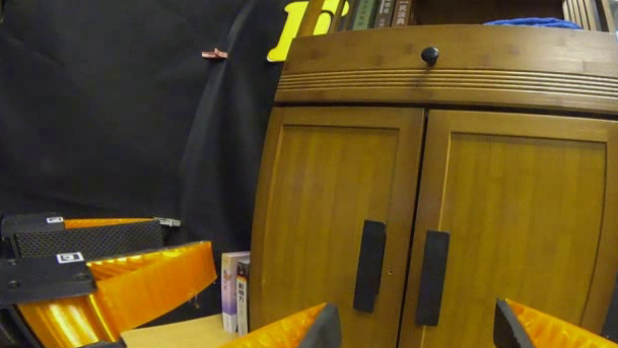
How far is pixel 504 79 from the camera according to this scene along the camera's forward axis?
1.334 feet

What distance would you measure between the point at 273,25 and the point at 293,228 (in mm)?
1085

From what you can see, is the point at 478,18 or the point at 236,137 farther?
the point at 236,137

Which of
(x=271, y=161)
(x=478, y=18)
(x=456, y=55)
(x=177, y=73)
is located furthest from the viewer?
(x=177, y=73)

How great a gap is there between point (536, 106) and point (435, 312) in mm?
378

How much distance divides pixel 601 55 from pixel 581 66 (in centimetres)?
4.5

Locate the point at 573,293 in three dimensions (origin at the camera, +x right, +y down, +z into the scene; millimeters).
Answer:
(329, 193, 297)

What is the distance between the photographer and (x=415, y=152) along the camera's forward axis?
472mm

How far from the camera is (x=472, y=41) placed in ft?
1.47

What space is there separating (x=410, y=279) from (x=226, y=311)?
58.3 cm

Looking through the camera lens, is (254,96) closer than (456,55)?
No

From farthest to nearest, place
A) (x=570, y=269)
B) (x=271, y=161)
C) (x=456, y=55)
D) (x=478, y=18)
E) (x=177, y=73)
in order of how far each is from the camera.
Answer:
(x=177, y=73), (x=478, y=18), (x=271, y=161), (x=456, y=55), (x=570, y=269)

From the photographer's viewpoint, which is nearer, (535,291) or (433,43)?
(535,291)

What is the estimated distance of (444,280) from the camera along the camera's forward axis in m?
0.41

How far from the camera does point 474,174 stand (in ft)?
1.34

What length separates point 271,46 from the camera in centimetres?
125.5

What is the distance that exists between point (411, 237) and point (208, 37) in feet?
3.97

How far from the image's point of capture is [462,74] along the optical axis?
448mm

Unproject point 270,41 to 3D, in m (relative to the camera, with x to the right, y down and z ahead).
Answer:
(-0.195, -0.611, 1.263)

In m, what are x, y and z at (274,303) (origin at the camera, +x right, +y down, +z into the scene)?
(-0.082, 0.277, 0.584)

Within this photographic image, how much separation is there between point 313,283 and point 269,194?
200 mm

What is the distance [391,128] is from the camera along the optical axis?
19.83 inches

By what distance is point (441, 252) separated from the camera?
41.7 cm
